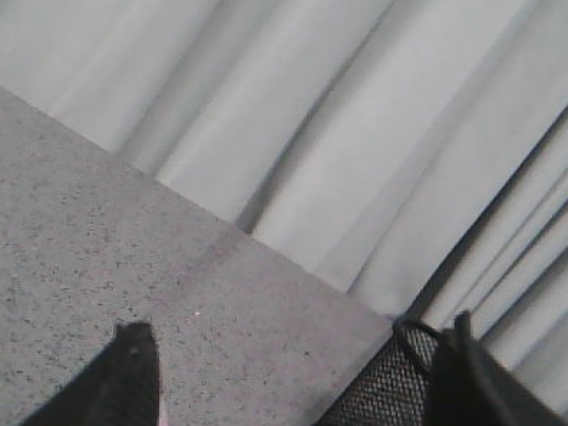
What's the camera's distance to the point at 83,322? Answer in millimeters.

The point at 83,322 sits about 411 mm away.

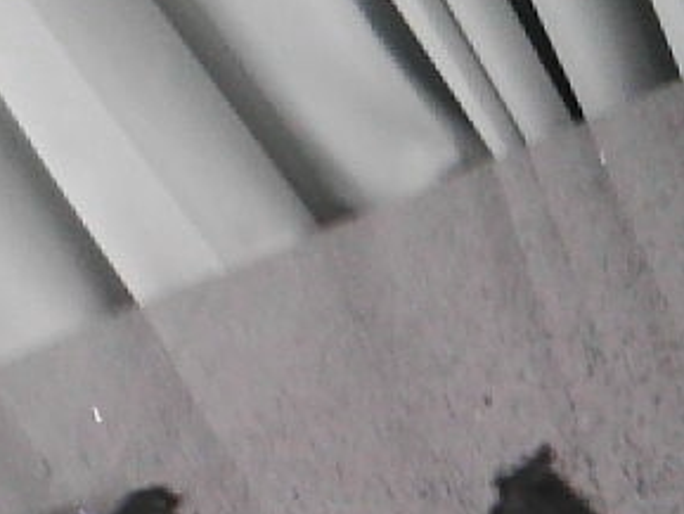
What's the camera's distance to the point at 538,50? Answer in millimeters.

The point at 538,50 sits about 657 mm away.

